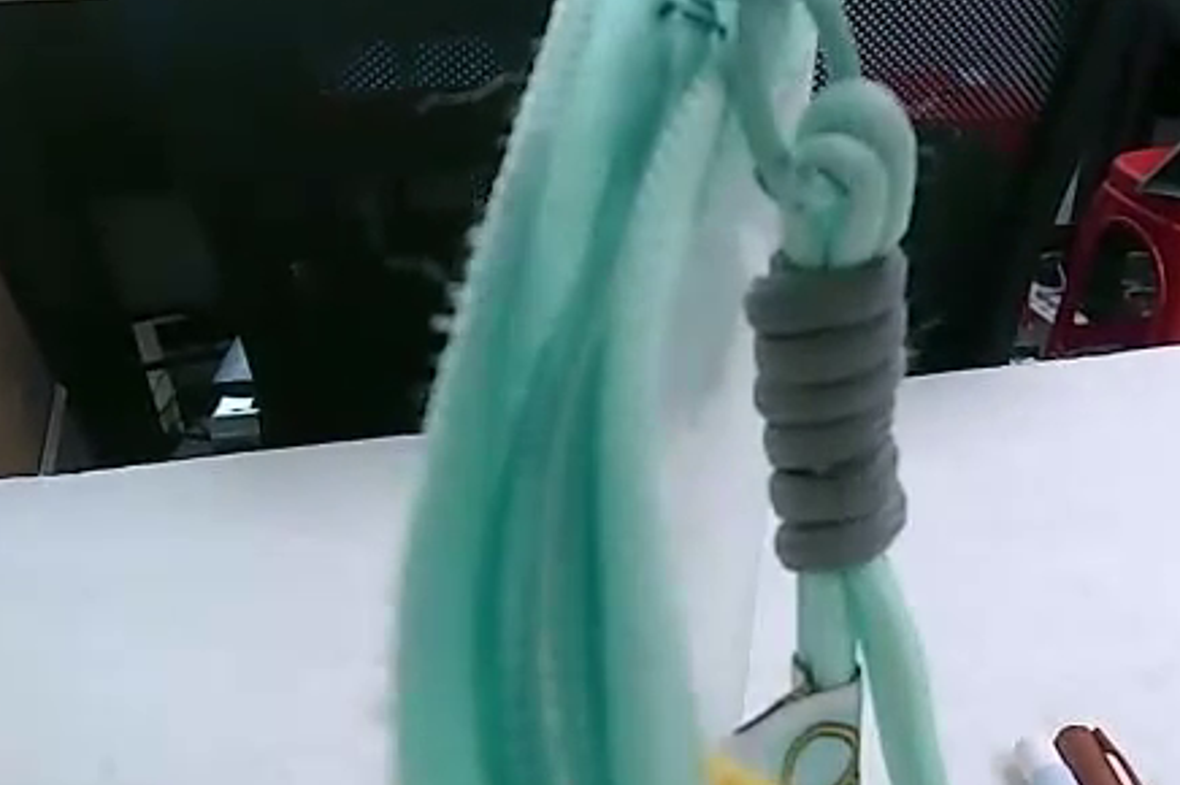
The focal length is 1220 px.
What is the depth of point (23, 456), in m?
1.17
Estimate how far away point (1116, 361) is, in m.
0.54
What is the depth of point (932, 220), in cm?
64.8
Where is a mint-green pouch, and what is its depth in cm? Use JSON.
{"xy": [556, 686], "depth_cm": 9.3}
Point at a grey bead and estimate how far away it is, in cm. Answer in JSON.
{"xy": [829, 412], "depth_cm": 13.5}
